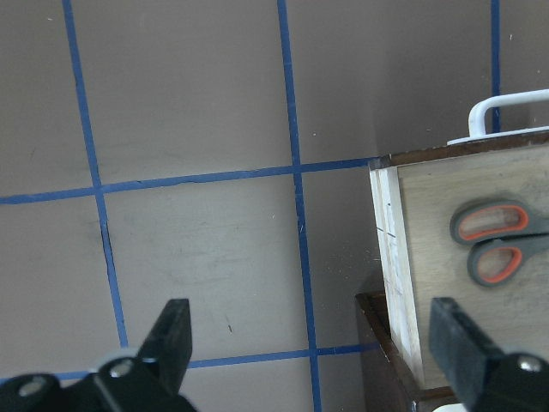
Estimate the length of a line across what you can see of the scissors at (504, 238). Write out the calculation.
Actual size ~ 6.9 cm
Endpoints: (488, 202), (519, 269)
Size in pixels = sqrt((519 - 488)**2 + (269 - 202)**2) = 74 px
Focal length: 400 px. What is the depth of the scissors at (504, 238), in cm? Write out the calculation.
Distance = focal length * actual size / size in pixels = 400 * 6.9 / 74 = 37.3 cm
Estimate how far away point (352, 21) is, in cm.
45.5
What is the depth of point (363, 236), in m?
0.493
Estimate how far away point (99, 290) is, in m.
0.498
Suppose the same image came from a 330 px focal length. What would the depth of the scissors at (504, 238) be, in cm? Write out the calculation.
Distance = focal length * actual size / size in pixels = 330 * 6.9 / 74 = 30.8 cm
